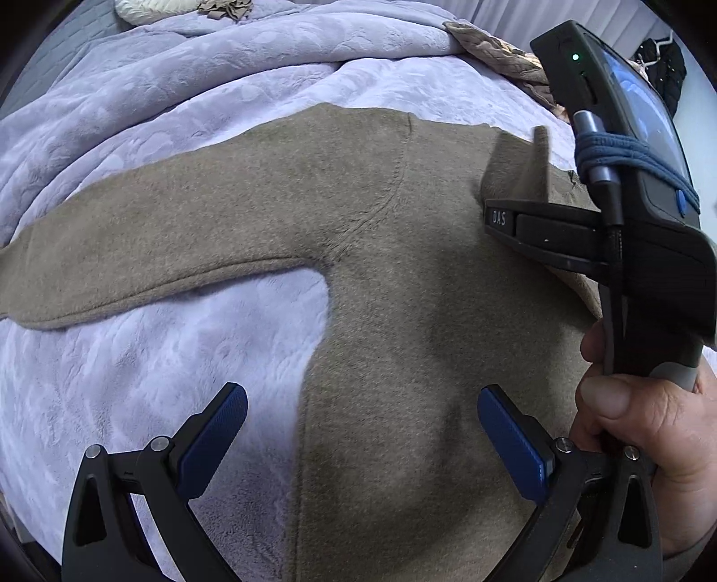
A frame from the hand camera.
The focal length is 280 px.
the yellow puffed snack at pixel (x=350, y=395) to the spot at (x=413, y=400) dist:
not visible
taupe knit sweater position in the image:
(x=403, y=278)
